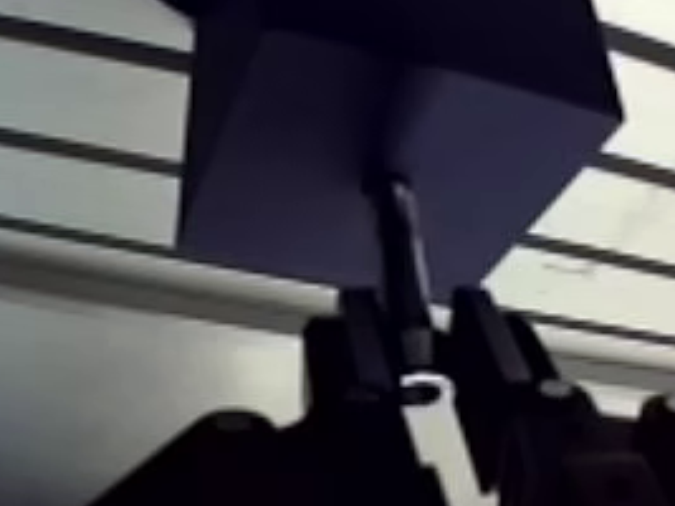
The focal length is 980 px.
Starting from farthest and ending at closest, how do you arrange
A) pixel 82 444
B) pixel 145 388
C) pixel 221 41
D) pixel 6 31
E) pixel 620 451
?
1. pixel 82 444
2. pixel 145 388
3. pixel 6 31
4. pixel 221 41
5. pixel 620 451

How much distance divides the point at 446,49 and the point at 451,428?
0.329m

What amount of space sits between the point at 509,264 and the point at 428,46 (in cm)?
19.8

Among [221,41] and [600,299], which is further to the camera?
[600,299]

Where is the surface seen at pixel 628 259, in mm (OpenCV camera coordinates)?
(113, 3, 366)

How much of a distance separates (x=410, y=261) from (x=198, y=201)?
0.049 metres

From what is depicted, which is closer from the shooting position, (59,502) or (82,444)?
(82,444)

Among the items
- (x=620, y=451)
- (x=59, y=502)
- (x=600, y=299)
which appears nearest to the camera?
(x=620, y=451)

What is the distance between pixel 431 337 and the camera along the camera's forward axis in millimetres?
172

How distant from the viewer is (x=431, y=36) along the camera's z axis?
0.584ft

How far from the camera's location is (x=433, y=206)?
0.687ft

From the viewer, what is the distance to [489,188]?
0.204 m

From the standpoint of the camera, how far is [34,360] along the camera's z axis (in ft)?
1.328

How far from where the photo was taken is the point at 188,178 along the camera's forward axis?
0.689 ft

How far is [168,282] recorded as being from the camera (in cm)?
37.0

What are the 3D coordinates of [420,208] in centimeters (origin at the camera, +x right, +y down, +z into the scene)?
(1.8, -0.9, 20.9)

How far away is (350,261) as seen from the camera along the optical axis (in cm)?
22.6

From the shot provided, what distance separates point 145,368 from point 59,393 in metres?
0.054

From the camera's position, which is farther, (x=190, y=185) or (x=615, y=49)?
(x=615, y=49)

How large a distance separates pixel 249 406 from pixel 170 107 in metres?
0.196

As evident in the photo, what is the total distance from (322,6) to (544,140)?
0.053 meters

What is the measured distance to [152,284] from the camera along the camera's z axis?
371 mm

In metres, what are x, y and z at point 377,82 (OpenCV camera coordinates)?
(0.008, -0.031, 0.176)
